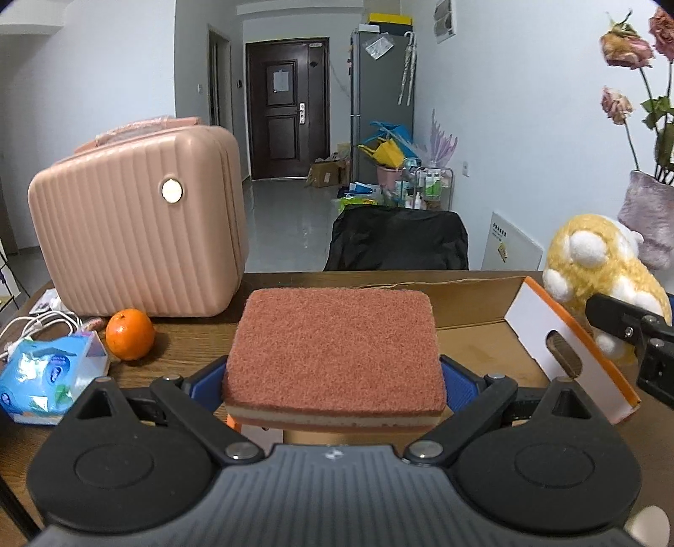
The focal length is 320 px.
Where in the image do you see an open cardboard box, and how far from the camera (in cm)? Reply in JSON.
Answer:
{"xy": [476, 298], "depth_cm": 35.2}

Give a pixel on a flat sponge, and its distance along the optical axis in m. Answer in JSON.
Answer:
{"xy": [332, 349], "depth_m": 0.135}

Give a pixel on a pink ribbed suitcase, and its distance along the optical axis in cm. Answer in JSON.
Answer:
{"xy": [135, 227], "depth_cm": 30.1}

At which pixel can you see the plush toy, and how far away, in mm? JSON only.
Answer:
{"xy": [597, 269], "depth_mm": 126}

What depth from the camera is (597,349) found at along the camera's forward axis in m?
0.221

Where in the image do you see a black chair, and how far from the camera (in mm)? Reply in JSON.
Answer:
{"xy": [400, 240], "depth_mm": 1131}

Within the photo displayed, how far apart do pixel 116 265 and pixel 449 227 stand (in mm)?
1028

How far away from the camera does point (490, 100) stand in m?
1.207

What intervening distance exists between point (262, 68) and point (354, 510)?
4780mm

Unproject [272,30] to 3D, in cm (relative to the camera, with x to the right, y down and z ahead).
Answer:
(-86.4, -346.3, 325.3)

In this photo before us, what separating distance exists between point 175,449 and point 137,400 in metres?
0.038

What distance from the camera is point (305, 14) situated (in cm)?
313.7

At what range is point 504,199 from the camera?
48.49 inches

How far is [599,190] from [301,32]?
4306 mm

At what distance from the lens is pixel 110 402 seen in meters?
0.070

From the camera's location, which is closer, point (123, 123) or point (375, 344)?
point (375, 344)

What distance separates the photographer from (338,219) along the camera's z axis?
111.5cm

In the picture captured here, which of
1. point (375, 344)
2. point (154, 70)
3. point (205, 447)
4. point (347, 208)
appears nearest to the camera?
point (205, 447)

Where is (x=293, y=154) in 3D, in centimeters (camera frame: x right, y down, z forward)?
(-60.4, -184.4, 428.7)

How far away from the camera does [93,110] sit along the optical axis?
1.829m

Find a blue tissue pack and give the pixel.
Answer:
(46,374)

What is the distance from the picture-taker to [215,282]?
1.141 feet

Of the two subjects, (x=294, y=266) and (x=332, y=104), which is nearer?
(x=294, y=266)
